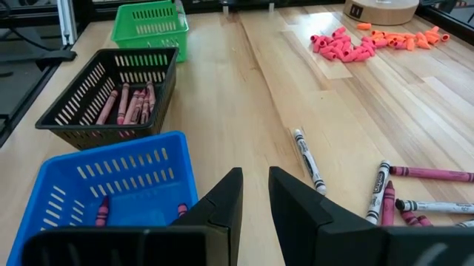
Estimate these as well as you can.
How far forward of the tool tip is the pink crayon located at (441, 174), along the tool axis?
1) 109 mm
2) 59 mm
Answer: 1
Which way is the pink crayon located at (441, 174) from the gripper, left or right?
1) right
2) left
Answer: 1
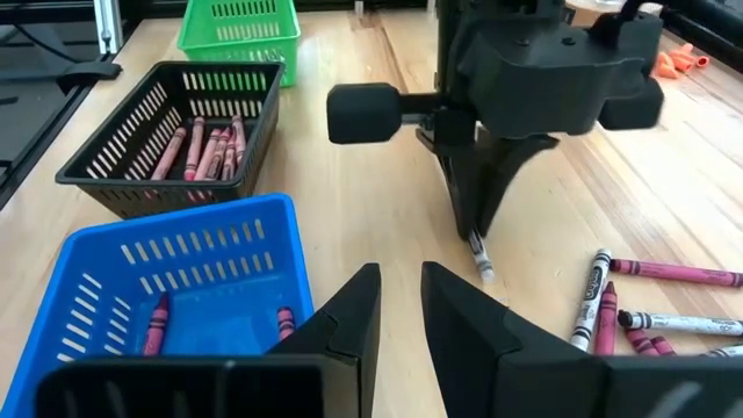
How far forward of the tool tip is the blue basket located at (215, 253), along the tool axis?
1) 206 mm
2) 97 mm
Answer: 2
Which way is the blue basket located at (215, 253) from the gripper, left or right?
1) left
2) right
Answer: 1
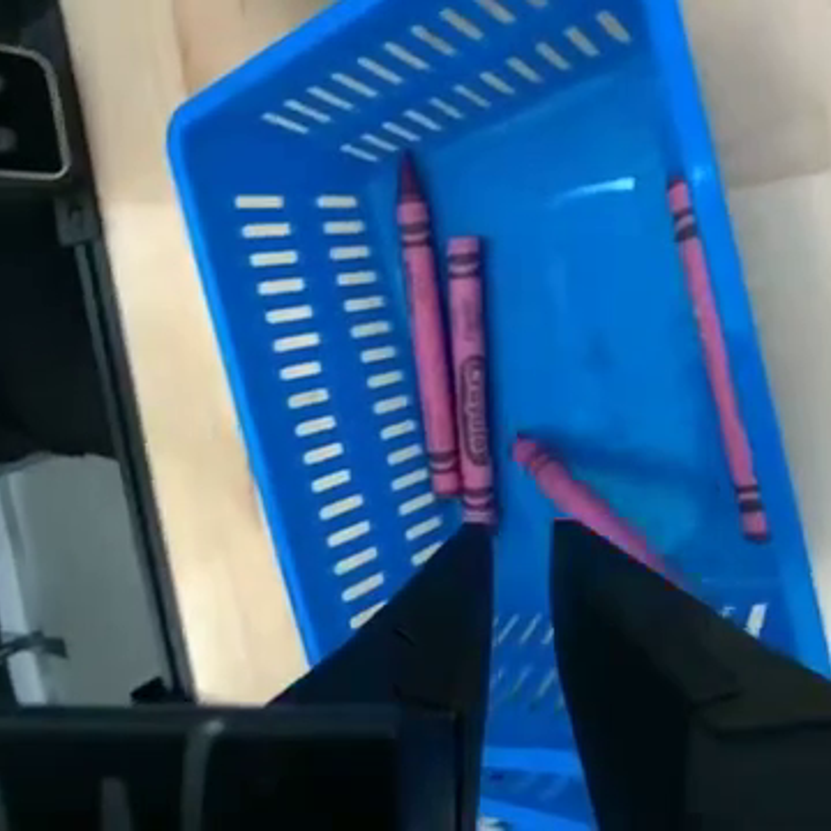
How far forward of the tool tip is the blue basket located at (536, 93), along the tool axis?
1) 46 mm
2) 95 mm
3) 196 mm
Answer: 2
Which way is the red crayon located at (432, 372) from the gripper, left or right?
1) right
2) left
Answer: 2
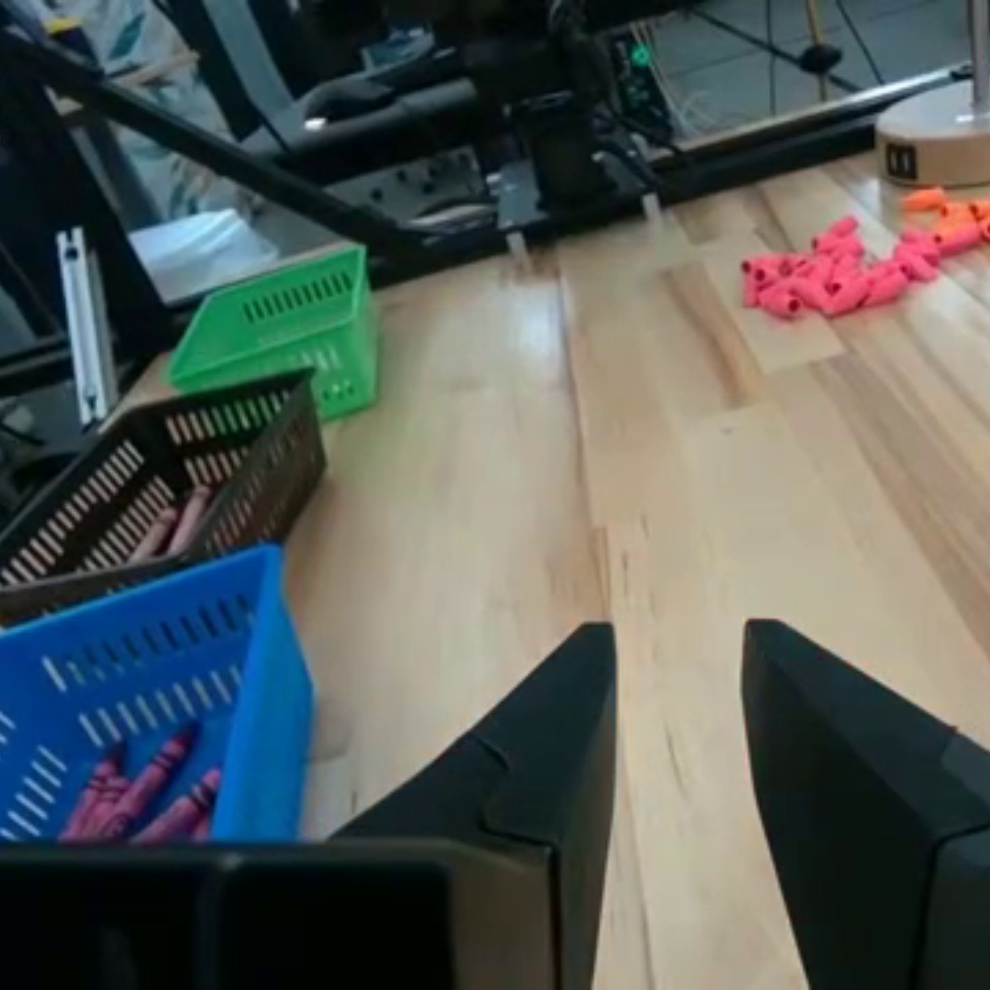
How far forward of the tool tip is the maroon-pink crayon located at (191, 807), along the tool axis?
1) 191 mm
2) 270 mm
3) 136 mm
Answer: 3
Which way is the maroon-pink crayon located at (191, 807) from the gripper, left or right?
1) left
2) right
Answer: 1
